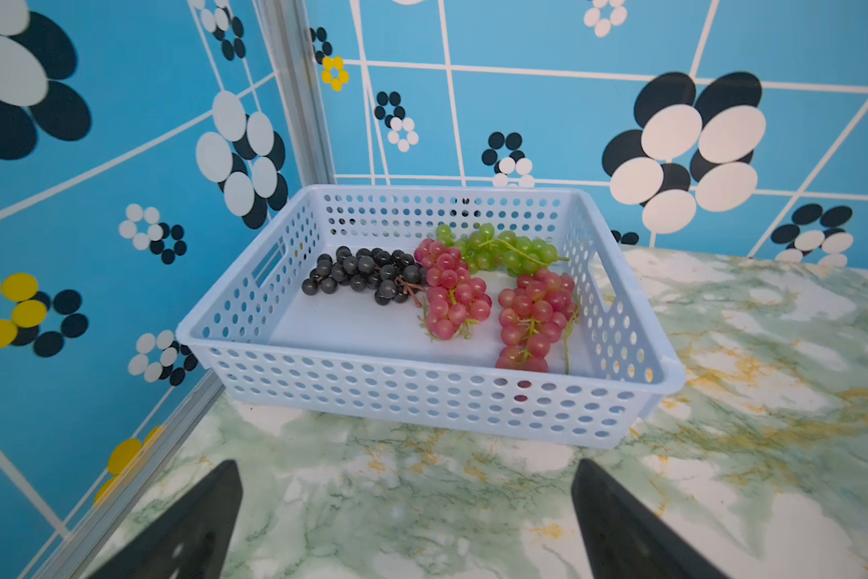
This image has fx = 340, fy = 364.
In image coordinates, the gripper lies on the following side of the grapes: left.
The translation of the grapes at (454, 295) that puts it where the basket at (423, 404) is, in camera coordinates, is 3.7 cm left, 7.3 cm down and 8.8 cm back.
